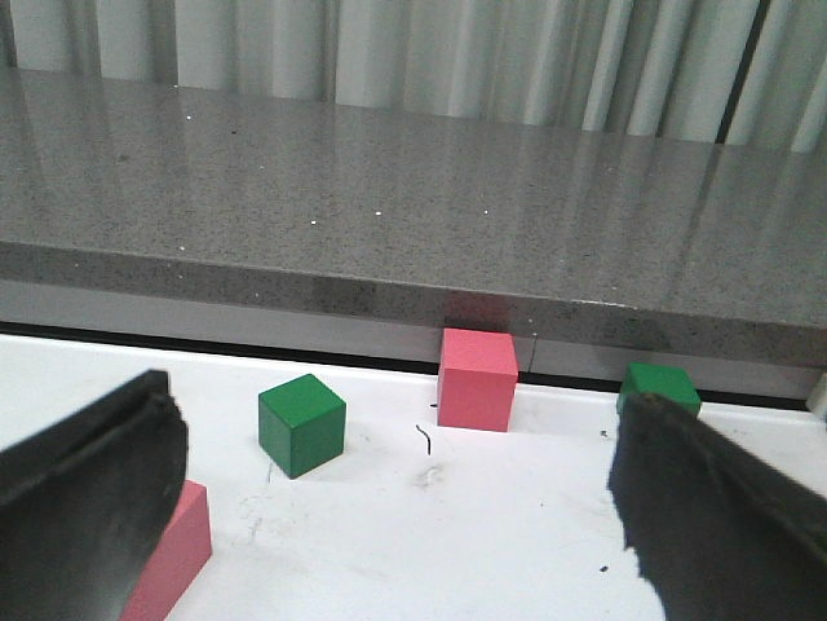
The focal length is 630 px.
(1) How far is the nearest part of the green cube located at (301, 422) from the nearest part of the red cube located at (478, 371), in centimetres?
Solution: 8.1
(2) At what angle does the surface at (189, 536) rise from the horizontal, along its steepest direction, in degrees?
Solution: 89
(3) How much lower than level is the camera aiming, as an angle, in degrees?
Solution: 31
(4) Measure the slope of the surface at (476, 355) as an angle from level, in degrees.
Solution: 0
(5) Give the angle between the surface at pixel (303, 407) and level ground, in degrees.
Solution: 1
